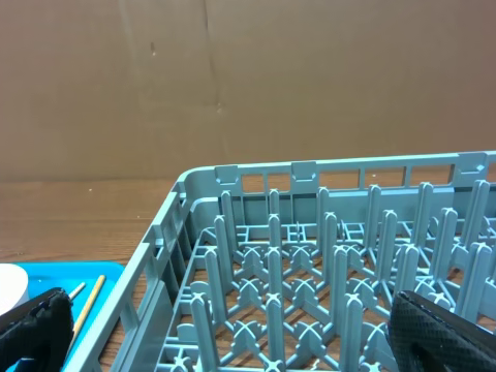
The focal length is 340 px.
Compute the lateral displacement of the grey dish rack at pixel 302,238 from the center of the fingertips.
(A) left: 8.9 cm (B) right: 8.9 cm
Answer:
B
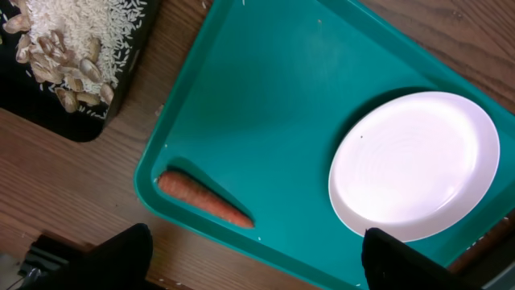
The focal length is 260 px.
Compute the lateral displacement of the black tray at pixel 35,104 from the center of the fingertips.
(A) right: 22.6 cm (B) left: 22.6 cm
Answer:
B
